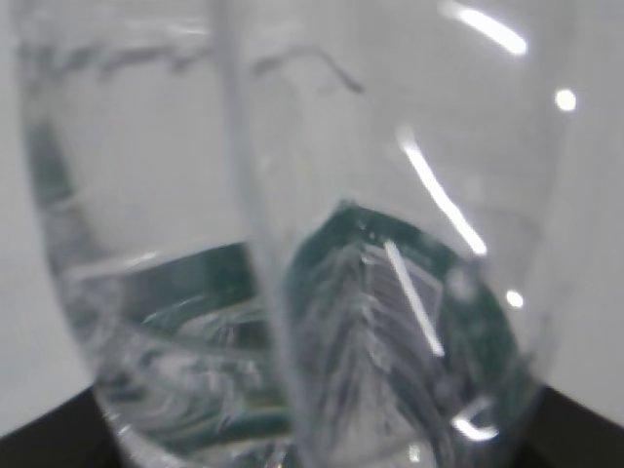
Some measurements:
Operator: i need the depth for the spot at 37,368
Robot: Depth: 29.8 cm.
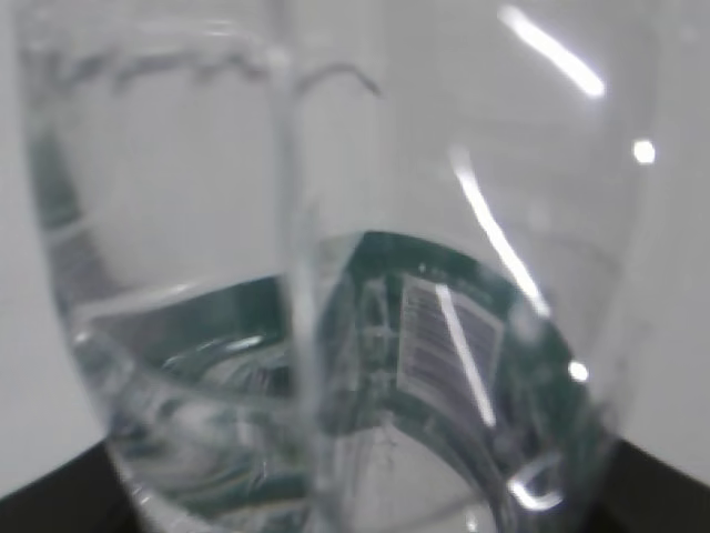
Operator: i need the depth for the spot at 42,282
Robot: Depth: 32.8 cm.
